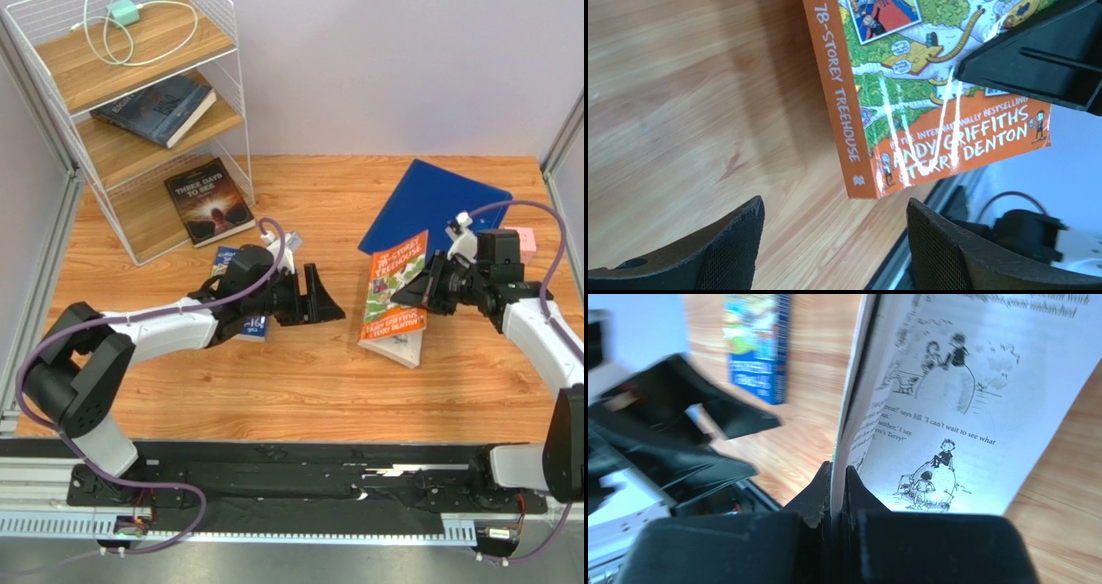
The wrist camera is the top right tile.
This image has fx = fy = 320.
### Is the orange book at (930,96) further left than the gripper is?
no

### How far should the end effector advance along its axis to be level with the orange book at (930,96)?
7.7 centimeters along the approach axis.

